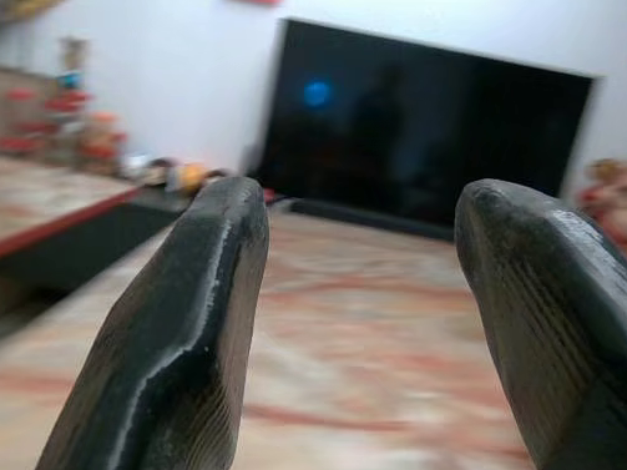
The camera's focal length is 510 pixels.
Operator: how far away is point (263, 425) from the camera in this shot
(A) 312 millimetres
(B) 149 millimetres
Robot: A
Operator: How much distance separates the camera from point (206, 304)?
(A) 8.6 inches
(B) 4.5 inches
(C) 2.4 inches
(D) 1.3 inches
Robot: C
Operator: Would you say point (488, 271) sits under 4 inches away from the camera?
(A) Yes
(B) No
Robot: A
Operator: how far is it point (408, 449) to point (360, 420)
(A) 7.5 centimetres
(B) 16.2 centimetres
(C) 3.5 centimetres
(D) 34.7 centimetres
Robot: C
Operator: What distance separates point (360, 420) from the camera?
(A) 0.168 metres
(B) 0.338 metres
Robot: B
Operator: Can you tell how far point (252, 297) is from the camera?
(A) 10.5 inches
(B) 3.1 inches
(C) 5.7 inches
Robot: B
